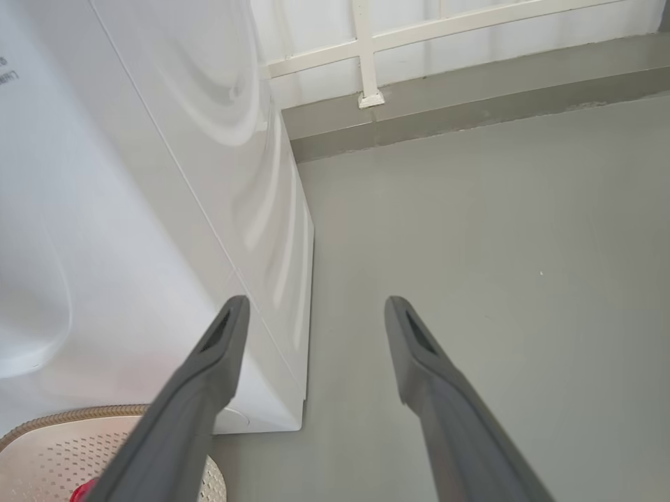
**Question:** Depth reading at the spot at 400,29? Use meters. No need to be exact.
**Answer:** about 1.00m

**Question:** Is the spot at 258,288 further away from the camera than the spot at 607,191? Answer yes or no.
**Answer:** no

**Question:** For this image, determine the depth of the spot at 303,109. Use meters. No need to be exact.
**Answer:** about 1.13m

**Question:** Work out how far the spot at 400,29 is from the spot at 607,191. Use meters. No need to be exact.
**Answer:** about 0.68m

